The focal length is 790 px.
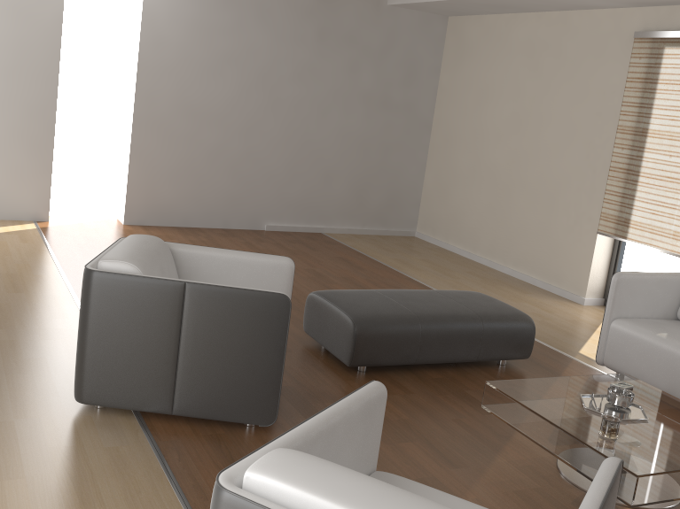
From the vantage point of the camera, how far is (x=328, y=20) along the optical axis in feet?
26.5

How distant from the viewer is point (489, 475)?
3.45 m

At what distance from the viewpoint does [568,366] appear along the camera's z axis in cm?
511

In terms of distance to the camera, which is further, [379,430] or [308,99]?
[308,99]

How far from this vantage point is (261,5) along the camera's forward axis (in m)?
7.71

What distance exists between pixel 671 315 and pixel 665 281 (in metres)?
0.25

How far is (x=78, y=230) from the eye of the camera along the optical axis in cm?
708

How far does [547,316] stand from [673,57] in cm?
222

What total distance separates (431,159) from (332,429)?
7042mm

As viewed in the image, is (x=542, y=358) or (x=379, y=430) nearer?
(x=379, y=430)

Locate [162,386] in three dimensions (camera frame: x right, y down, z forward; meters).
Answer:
(-0.77, 0.58, 3.43)

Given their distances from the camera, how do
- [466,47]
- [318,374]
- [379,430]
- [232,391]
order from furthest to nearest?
[466,47] > [318,374] > [232,391] > [379,430]

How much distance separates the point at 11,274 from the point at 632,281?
13.5ft

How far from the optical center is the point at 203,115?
25.3ft

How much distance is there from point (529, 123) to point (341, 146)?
2.03m

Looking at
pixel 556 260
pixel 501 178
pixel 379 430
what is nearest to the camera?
pixel 379 430

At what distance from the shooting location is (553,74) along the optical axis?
725 centimetres

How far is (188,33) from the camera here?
7.45 meters

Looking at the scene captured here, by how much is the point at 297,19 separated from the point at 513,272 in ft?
10.9

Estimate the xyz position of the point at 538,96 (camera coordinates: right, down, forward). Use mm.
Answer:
(1865, -1485, 7423)

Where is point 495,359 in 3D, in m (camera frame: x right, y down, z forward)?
(0.93, 0.63, 4.82)

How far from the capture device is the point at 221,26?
7573 millimetres
